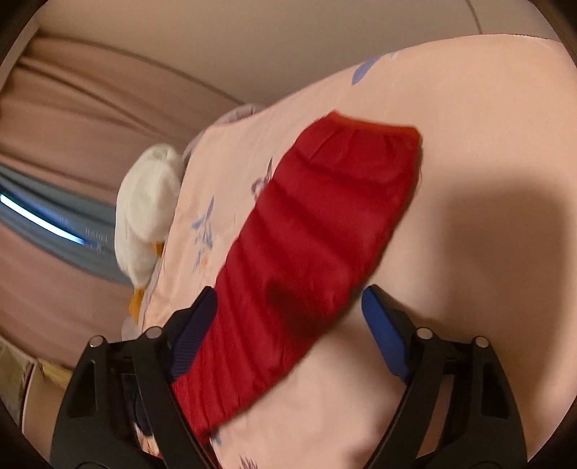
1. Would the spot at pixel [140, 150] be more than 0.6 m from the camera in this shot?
yep
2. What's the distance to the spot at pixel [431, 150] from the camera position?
9.0 cm
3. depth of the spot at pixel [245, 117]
45.0 cm
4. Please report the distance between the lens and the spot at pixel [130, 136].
91.9 cm
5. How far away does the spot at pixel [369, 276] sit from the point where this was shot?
10.5 cm
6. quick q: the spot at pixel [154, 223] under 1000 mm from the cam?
yep
